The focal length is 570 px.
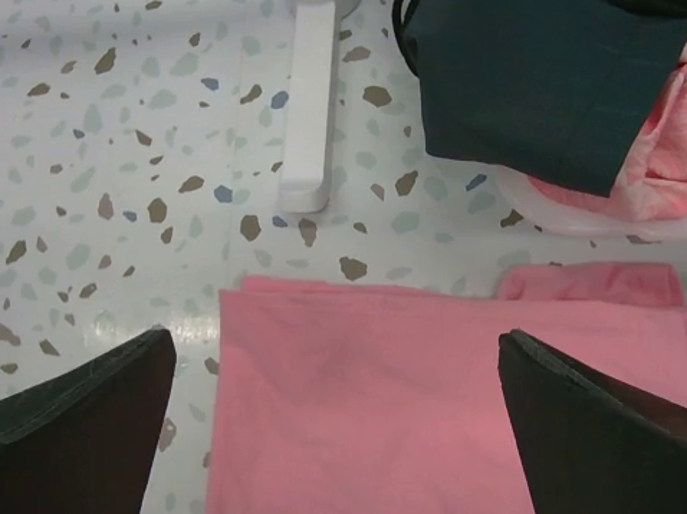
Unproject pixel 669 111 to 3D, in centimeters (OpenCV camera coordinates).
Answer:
(13.0, -5.8, 22.7)

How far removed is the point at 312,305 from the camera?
1.161ft

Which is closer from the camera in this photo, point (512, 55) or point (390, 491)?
point (512, 55)

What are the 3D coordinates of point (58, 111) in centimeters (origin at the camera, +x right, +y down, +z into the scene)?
(-22.2, -11.4, 43.9)

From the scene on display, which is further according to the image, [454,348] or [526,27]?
[454,348]

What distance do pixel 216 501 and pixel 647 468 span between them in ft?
1.014

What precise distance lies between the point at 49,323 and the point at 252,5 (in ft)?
0.926

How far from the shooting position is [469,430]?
324 mm

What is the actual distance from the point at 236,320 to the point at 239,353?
0.021 metres

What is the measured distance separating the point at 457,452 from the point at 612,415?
250 millimetres

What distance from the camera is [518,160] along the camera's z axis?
0.230 meters

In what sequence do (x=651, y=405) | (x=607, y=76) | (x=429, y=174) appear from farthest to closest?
(x=429, y=174), (x=607, y=76), (x=651, y=405)

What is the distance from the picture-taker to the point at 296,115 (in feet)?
1.278

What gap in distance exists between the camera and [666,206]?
0.785 feet

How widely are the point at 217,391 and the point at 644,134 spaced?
27.3cm

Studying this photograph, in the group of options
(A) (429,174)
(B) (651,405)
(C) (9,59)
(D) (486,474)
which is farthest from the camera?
(C) (9,59)

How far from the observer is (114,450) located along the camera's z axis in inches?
4.31

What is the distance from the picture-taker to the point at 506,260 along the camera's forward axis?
36.2 centimetres

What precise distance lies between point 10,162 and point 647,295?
0.458 meters

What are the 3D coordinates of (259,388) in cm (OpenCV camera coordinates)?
(-5.3, 8.2, 35.0)

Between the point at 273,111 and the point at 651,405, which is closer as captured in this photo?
the point at 651,405

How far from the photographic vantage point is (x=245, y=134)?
411mm

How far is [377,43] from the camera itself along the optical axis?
41.8cm
